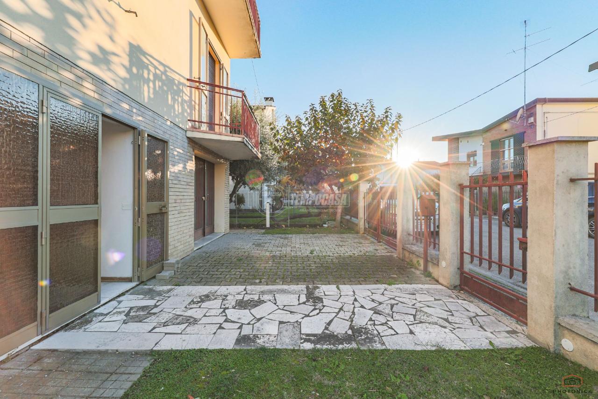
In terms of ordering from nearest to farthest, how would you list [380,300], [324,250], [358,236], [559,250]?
[559,250]
[380,300]
[324,250]
[358,236]

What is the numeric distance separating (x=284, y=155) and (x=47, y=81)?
8.83m

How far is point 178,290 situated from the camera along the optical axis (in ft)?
13.6

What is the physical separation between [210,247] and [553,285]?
7085mm

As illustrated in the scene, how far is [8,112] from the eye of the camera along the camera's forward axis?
236 centimetres

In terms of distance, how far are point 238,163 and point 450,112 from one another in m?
11.2

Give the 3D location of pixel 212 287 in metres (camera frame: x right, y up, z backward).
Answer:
(-1.40, -1.43, -4.21)

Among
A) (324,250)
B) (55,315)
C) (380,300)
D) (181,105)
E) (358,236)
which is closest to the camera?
(55,315)

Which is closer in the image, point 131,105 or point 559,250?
point 559,250

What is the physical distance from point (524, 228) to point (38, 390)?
507 cm

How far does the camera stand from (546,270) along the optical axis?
243 cm

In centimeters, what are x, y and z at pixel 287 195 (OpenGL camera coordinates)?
(-63, 20, -1424)

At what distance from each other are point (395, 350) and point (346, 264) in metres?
3.18

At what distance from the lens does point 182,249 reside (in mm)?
6082

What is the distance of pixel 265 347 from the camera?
2.54m

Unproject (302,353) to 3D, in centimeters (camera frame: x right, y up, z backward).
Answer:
(3, -144, -245)

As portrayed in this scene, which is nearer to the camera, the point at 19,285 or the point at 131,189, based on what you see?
the point at 19,285

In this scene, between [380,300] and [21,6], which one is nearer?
[21,6]

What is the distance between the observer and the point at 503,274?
456 centimetres

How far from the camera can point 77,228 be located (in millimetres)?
3158

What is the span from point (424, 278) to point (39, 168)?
18.3ft

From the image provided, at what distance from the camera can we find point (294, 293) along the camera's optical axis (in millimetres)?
3971

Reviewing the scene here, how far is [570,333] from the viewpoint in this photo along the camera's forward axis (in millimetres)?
2260
